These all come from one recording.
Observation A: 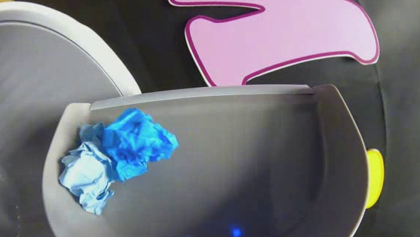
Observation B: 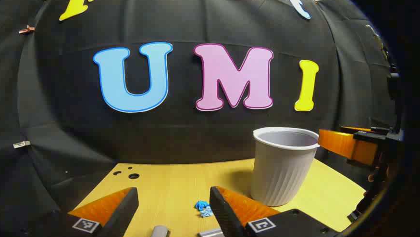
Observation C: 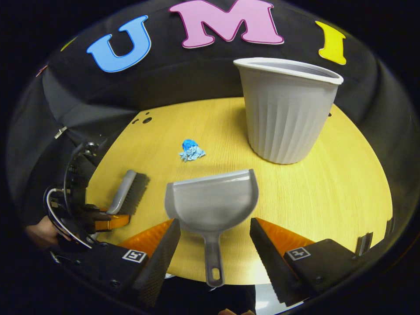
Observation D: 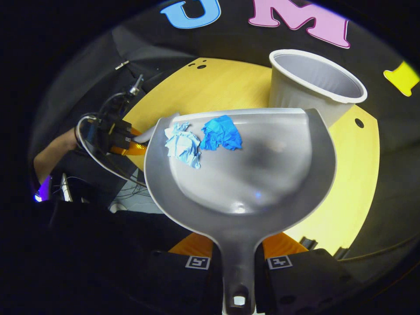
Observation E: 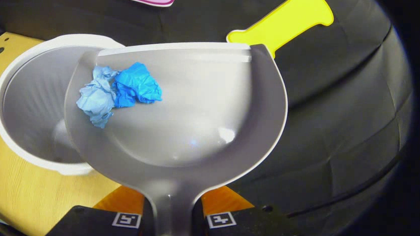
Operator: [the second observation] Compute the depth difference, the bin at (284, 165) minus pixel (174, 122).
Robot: -0.292 meters.
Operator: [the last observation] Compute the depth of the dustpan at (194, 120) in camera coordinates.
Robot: 0.158 meters.
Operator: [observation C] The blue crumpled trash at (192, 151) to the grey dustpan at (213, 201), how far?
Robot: 0.174 meters.
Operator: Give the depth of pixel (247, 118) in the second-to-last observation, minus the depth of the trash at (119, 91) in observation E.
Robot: 0.025 meters.
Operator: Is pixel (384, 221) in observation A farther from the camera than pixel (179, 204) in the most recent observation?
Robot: Yes.
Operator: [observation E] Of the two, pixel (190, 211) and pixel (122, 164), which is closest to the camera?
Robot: Pixel (190, 211).
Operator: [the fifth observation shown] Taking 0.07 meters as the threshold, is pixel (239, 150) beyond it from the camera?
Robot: Yes.
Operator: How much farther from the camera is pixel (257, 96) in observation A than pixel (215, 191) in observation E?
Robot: 0.068 meters.
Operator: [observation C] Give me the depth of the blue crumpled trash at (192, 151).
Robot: 0.389 meters.
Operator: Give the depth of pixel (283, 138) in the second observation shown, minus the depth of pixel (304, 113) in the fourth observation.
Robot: 0.465 meters.
